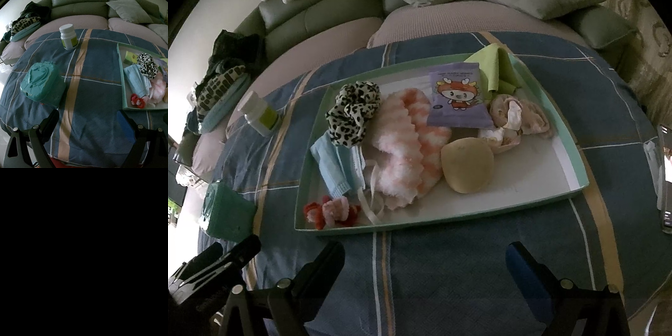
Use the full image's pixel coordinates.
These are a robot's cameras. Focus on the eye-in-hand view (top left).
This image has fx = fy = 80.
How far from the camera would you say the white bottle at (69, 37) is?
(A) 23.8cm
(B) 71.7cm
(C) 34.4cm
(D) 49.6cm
(A)
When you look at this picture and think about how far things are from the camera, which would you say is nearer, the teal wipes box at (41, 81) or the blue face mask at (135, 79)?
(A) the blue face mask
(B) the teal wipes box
(B)
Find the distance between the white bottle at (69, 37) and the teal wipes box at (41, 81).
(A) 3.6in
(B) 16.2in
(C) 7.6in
(C)
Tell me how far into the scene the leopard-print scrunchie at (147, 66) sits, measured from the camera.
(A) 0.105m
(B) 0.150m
(B)
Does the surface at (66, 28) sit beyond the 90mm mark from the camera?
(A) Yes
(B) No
(A)
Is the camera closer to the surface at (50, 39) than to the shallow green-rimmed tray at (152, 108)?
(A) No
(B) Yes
(A)
